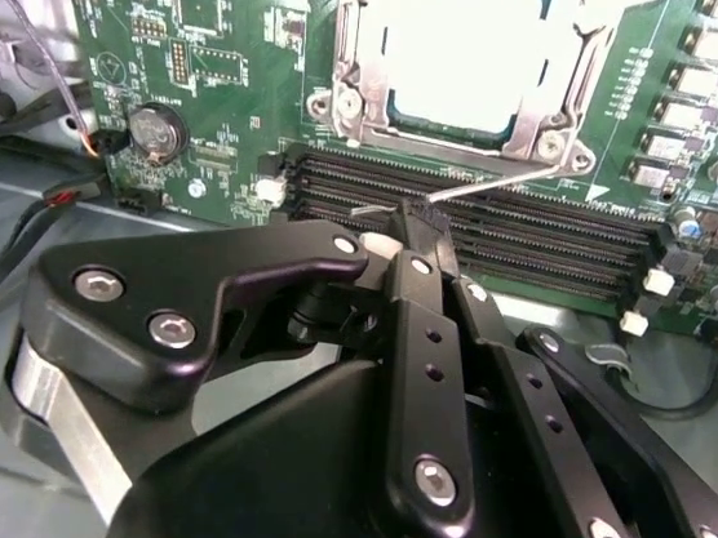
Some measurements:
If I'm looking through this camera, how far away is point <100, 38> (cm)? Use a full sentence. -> Relative to the camera, point <100, 38> sits at a depth of 19.3cm.
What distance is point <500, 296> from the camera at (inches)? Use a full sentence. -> From the viewpoint of this photo, point <500, 296> is 8.4in away.
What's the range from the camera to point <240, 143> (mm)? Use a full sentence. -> Relative to the camera, point <240, 143> sits at a depth of 204mm.
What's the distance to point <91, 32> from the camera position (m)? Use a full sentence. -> The range from the camera to point <91, 32> is 0.193m.
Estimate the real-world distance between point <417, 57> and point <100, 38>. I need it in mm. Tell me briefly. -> Straight-line distance, point <417, 57> to point <100, 38>: 122mm.
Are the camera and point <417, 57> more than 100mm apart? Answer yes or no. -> Yes.
